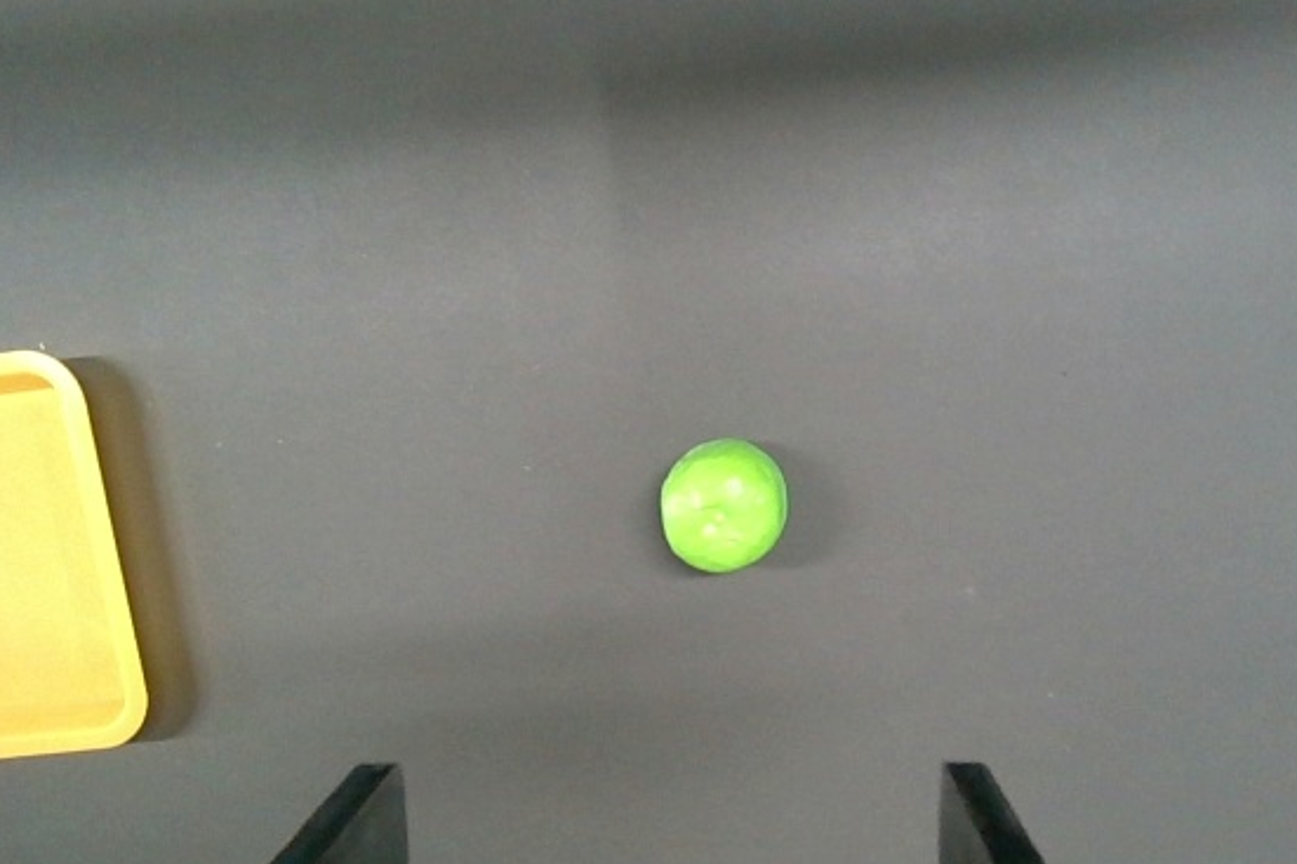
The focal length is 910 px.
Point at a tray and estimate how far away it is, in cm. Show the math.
Position in the image: (45, 648)
Endpoints: (50, 359), (50, 752)
Apparent size = 752 - 359 = 393 px
Real size ≈ 26.6 cm
Depth = focal length * real size / apparent size = 910 * 26.6 / 393 = 61.6 cm
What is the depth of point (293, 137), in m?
0.567
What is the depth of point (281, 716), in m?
0.621
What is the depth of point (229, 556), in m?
0.608
